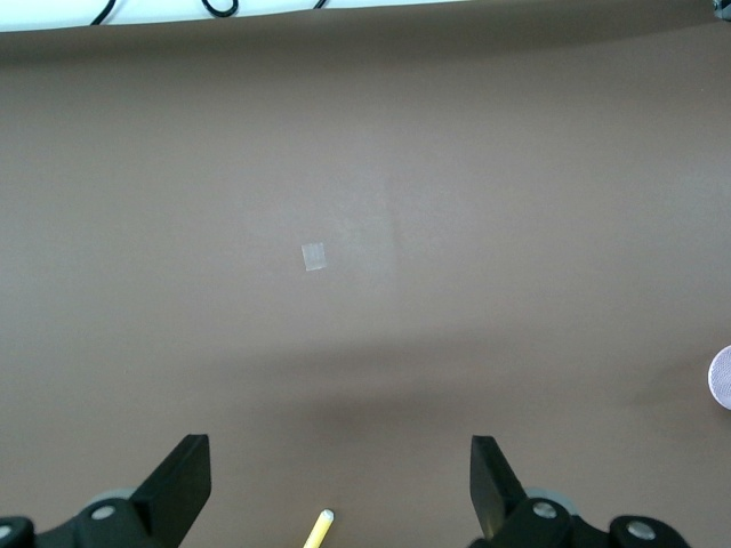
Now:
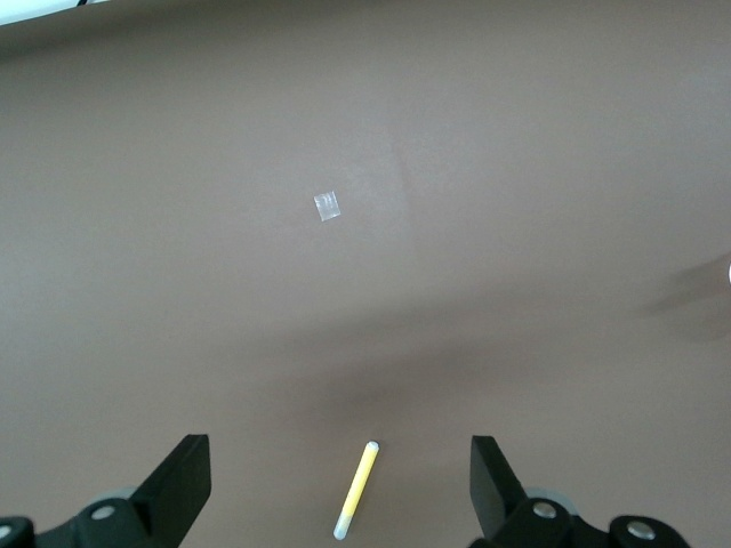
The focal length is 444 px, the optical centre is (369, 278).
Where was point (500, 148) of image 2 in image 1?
[495, 223]
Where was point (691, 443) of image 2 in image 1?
hidden
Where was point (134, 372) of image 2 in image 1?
[82, 404]
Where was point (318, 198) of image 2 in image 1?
[305, 247]
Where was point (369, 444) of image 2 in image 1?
[325, 510]
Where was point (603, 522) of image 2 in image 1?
on the gripper
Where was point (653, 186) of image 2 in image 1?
[640, 280]
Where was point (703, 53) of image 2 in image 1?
[694, 159]
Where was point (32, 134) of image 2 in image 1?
[19, 141]
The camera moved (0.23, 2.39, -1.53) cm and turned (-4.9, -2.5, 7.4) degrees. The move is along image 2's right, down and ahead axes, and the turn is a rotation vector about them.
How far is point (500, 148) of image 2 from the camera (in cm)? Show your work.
Same point in image 1: (495, 223)
Lens distortion: small
Without the rotation = (495, 223) rotated by (4.9, 2.5, -7.4) degrees = (507, 165)
Shift in y = 165 - 148 = 17 px
Pixels from centre = 165 - 278 = -113 px
Depth = (focal length * move down - pixels from centre * move ahead) / shift = (444 * 2.39 - (-113) * (-1.53)) / 17 = (1061.16 - 172.89) / 17 = 888.27 / 17 = 52.3 cm
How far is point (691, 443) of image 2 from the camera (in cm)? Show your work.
Same point in image 1: hidden, so can't triangulate
Estimated depth: about 54.5 cm
